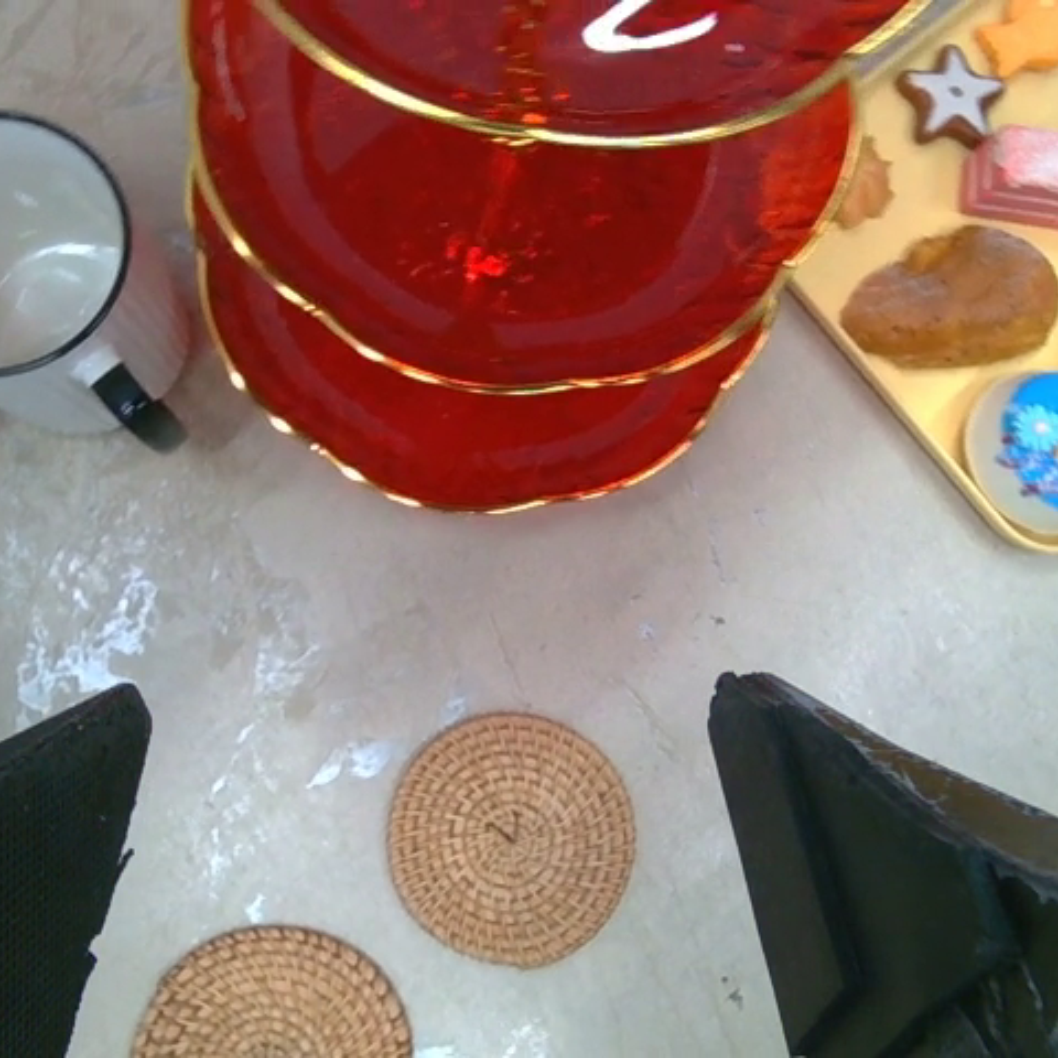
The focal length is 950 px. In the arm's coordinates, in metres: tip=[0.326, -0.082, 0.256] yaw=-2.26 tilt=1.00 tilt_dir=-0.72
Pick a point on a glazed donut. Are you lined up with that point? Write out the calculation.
Glazed donut: at (1048, 446)
Spot straight below the gripper: (439, 697)
Offset right in the picture ≈ 0.243 m
Offset up in the picture ≈ 0.101 m
Picture right, in the arm's axes = (cos(yaw), sin(yaw)) = (cos(-2.26), sin(-2.26)) = (-0.636, -0.772)
Picture up, in the arm's axes = (-sin(yaw), cos(yaw)) = (0.772, -0.636)
Move = offset right × picture right + offset up × picture up = 0.243 × (-0.636, -0.772) + 0.101 × (0.772, -0.636) = (-0.077, -0.252) m
Goal = tip + move = (0.326, -0.082) + (-0.077, -0.252) = (0.249, -0.334) m
Distance to move = √((-0.077)² + (-0.252)²) = 0.264 m
Lined up (within 0.02 m)? 0.264 ≥ 0.02, so no
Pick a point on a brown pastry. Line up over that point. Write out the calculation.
Brown pastry: at (957, 307)
Spot straight below the gripper: (439, 697)
Offset right in the picture ≈ 0.218 m
Offset up in the picture ≈ 0.164 m
Picture right, in the arm's axes = (cos(yaw), sin(yaw)) = (cos(-2.26), sin(-2.26)) = (-0.636, -0.772)
Picture up, in the arm's axes = (-sin(yaw), cos(yaw)) = (0.772, -0.636)
Move = offset right × picture right + offset up × picture up = 0.218 × (-0.636, -0.772) + 0.164 × (0.772, -0.636) = (-0.012, -0.273) m
Goal = tip + move = (0.326, -0.082) + (-0.012, -0.273) = (0.314, -0.355) m
Distance to move = √((-0.012)² + (-0.273)²) = 0.273 m
Already lined up (within 0.02 m)? 0.273 ≥ 0.02, so no
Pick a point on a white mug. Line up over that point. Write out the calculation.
White mug: at (3, 265)
Spot straight below the gripper: (439, 697)
Offset right in the picture ≈ -0.176 m
Offset up in the picture ≈ 0.168 m
Picture right, in the arm's axes = (cos(yaw), sin(yaw)) = (cos(-2.26), sin(-2.26)) = (-0.636, -0.772)
Picture up, in the arm's axes = (-sin(yaw), cos(yaw)) = (0.772, -0.636)
Move = offset right × picture right + offset up × picture up = -0.176 × (-0.636, -0.772) + 0.168 × (0.772, -0.636) = (0.242, 0.029) m
Goal = tip + move = (0.326, -0.082) + (0.242, 0.029) = (0.568, -0.053) m
Distance to move = √(0.242² + 0.029²) = 0.244 m
Already lined up (within 0.02 m)? 0.244 ≥ 0.02, so no
